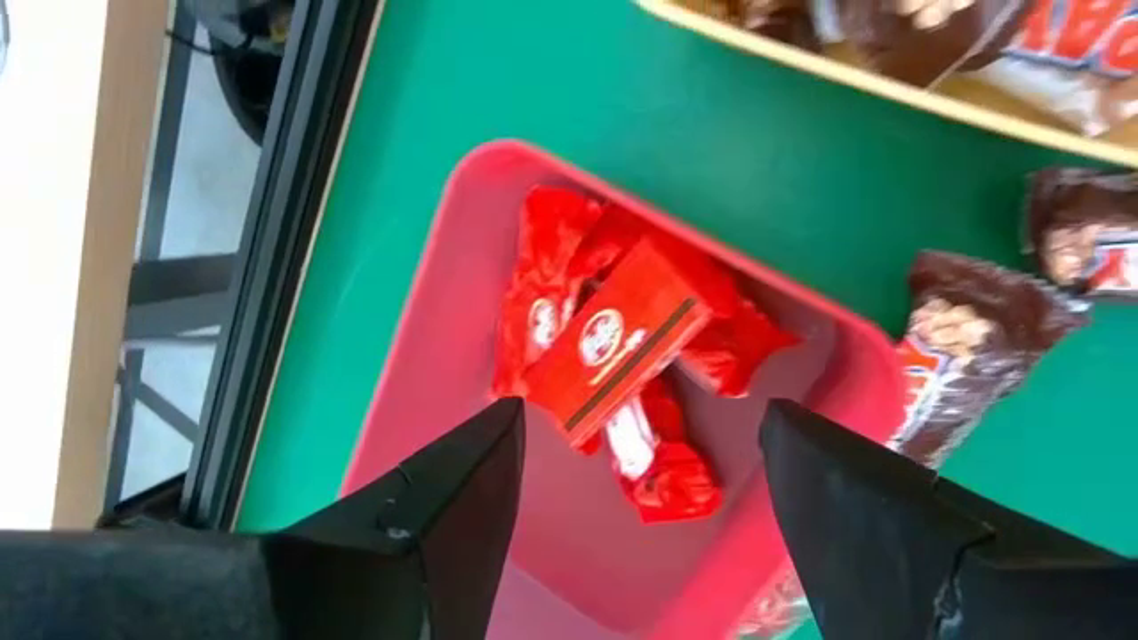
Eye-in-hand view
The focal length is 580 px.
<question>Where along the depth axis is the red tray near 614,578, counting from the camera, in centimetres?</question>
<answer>approx. 24.3 cm</answer>
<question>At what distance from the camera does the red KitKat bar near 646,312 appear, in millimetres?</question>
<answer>approx. 174 mm</answer>
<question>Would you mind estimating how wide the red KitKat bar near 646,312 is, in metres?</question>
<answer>approx. 0.031 m</answer>
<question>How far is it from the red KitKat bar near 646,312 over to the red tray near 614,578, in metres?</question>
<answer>approx. 0.131 m</answer>
